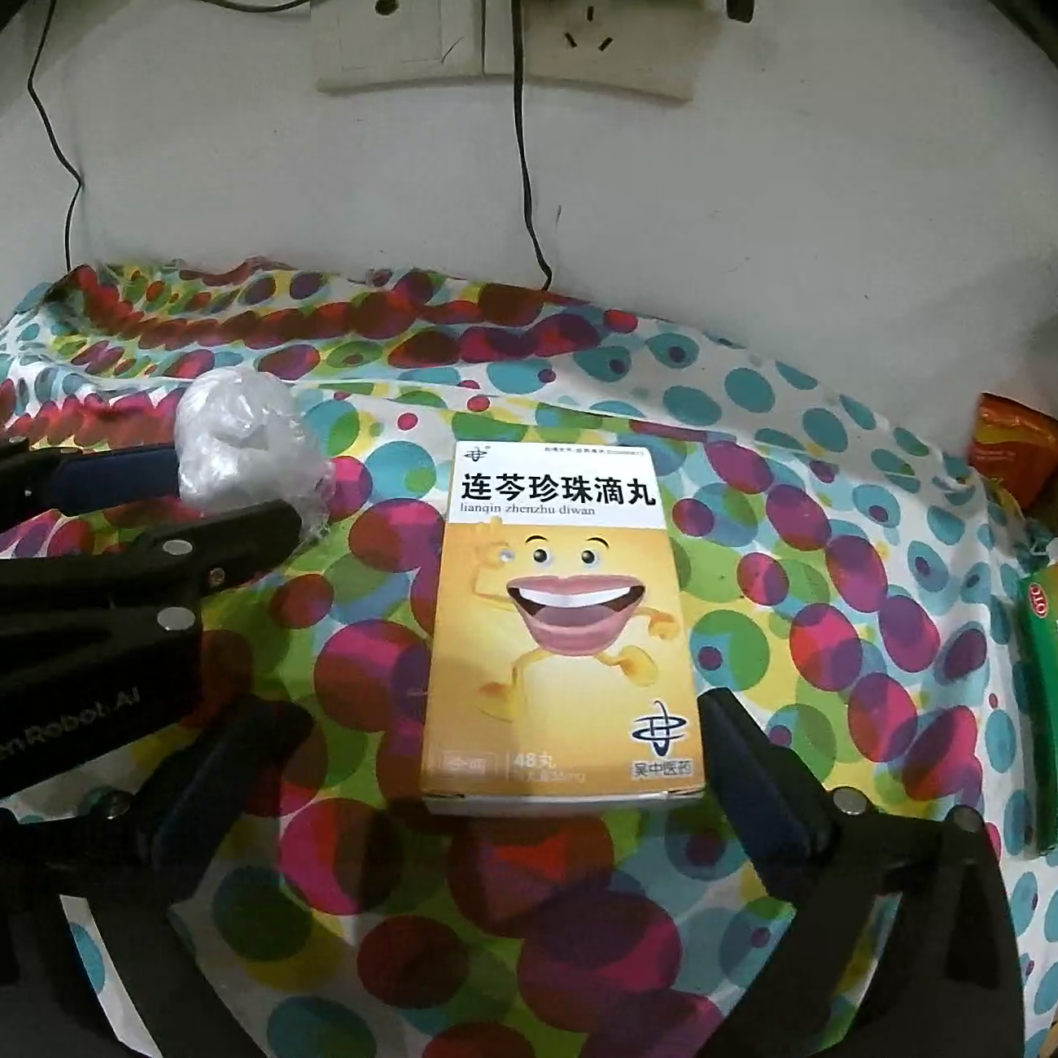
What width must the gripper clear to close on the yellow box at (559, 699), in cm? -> 4.9 cm
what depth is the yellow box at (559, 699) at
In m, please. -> 0.086 m
